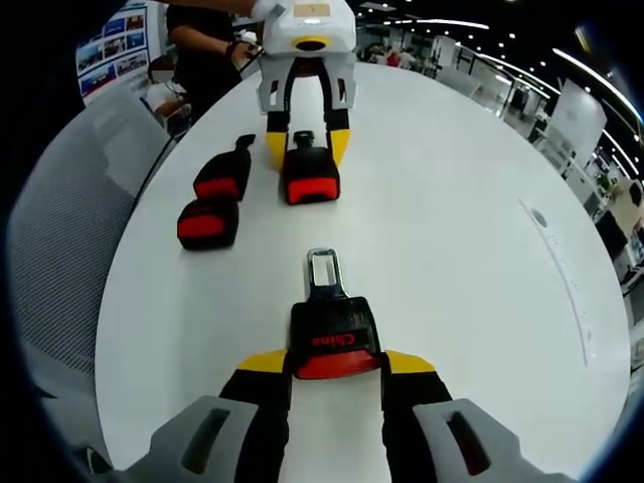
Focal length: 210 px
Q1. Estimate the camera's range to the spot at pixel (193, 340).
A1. 12.5 cm.

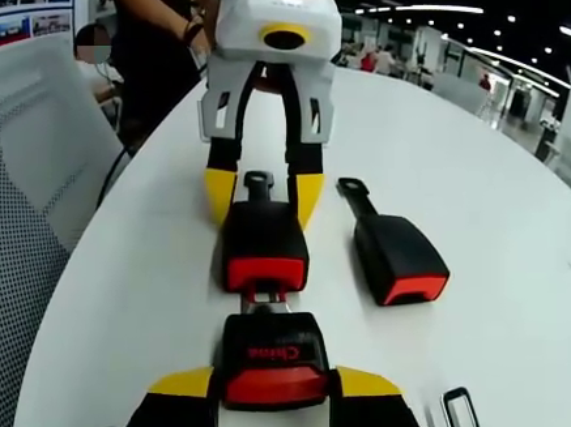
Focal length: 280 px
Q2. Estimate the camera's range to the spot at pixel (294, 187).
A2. 20.3 cm.

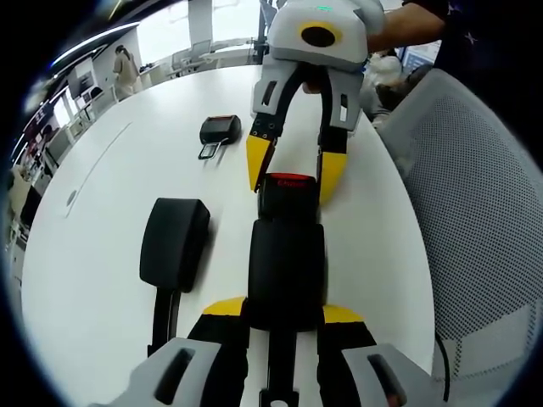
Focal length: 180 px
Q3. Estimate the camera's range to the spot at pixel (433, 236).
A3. 15.8 cm.

